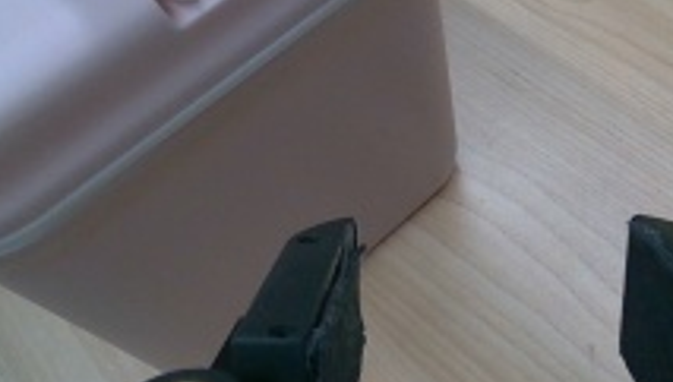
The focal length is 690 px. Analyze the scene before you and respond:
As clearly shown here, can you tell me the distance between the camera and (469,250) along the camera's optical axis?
271 mm

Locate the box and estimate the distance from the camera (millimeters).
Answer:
[86, 45], 152 millimeters

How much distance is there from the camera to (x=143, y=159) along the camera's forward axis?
0.17m

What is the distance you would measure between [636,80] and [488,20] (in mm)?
78

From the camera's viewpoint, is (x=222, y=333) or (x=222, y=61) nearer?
(x=222, y=61)

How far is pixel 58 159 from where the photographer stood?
15.6cm

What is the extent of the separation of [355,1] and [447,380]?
141 millimetres

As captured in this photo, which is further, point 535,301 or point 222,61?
point 535,301

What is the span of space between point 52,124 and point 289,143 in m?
0.07

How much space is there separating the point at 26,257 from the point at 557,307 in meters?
0.18

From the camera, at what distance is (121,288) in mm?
194

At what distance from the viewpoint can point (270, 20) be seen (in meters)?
0.17

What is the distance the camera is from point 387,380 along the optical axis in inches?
9.95

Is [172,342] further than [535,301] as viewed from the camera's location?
No

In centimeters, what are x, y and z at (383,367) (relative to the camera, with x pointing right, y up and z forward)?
(1.8, -6.6, 25.5)

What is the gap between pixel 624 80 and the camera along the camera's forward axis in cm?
29.3

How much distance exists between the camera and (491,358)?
0.25m

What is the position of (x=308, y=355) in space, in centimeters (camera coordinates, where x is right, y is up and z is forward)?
(-0.3, -1.7, 7.2)
